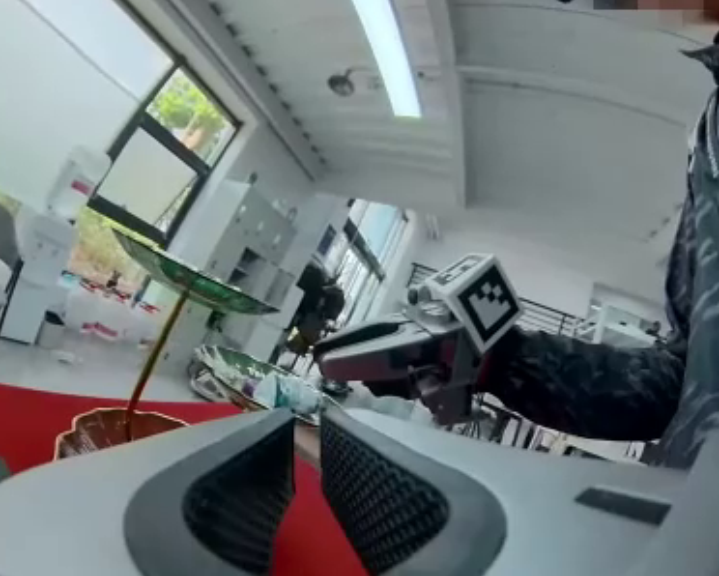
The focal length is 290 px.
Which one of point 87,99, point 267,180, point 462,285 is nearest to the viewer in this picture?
point 462,285

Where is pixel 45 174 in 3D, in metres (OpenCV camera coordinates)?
(-2.386, -0.838, 1.371)

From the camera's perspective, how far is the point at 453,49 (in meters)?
1.352

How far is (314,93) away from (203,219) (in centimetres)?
162.1

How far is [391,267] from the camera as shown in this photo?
638.2 centimetres

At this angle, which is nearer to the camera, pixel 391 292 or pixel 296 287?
pixel 296 287

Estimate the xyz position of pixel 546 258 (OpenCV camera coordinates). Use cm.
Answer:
(371.4, -53.3, 543.2)

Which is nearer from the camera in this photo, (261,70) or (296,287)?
(261,70)

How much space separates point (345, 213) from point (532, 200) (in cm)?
282.1

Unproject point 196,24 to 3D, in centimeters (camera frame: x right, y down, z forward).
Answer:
(-126.2, -216.2, 159.5)

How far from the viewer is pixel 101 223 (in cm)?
191.2

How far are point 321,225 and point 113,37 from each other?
11.113 ft

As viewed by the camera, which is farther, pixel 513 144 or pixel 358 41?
pixel 513 144

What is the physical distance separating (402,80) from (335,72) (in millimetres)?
925

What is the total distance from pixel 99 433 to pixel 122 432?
1.57 inches

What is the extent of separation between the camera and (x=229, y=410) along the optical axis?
0.612 m

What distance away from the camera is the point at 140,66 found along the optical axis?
166.3 centimetres

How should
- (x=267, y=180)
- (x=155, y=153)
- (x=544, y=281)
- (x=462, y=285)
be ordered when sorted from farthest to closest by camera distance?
(x=544, y=281), (x=267, y=180), (x=155, y=153), (x=462, y=285)

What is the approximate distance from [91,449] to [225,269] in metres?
2.412

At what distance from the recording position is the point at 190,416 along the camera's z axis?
1.628 feet

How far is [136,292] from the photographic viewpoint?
235.1 centimetres

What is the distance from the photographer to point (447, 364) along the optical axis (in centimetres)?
26.5

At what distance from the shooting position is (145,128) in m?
1.938
